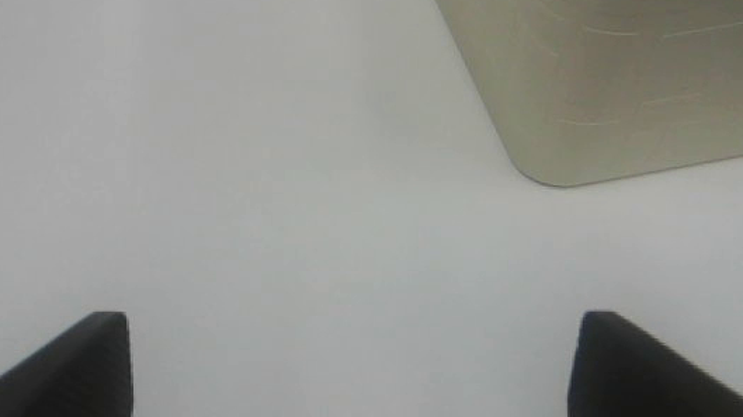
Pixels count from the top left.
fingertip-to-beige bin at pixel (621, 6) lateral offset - right: 129 mm
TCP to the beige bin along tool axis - 228 mm
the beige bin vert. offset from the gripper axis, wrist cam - up: 31 mm
